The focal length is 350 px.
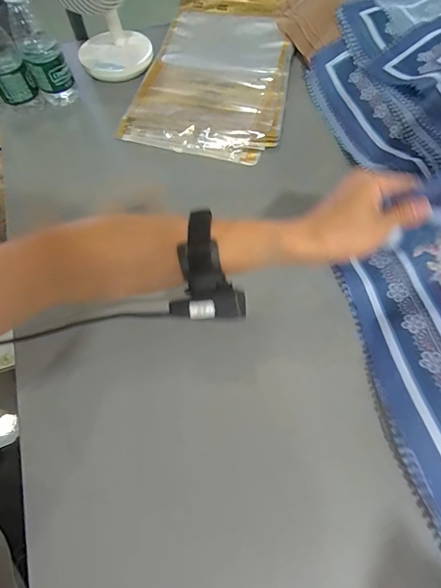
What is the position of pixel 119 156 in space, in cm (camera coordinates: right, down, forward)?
(-16.3, -22.5, 56.6)

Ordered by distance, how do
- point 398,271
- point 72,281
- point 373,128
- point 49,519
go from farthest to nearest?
point 373,128 > point 398,271 > point 49,519 > point 72,281

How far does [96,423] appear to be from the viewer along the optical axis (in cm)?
40.4

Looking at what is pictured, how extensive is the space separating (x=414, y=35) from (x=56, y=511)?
0.817m

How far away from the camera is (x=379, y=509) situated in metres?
0.371

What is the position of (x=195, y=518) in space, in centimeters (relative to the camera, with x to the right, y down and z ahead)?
(-2.5, 23.7, 40.4)

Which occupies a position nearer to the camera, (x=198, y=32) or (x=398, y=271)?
(x=398, y=271)

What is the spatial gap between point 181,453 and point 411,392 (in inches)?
10.14

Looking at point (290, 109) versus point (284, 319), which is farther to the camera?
point (290, 109)

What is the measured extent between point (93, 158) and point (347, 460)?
56.4cm

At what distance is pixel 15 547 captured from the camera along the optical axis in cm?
44.9

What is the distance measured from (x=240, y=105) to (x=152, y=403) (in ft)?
1.540

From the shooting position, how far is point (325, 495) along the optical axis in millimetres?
394

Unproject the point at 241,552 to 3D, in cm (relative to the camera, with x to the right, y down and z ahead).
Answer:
(2.3, 26.2, 38.8)

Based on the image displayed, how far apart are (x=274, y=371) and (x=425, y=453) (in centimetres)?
17.1

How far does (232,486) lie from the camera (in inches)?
16.26

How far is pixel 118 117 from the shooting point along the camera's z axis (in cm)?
59.2

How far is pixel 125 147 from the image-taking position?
1.860ft

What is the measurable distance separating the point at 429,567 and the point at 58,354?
0.419 metres

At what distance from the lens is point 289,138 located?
538mm

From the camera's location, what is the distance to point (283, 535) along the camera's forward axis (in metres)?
0.387

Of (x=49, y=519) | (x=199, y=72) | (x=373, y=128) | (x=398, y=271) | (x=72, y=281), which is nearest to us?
(x=72, y=281)

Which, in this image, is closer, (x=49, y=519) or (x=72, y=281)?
(x=72, y=281)
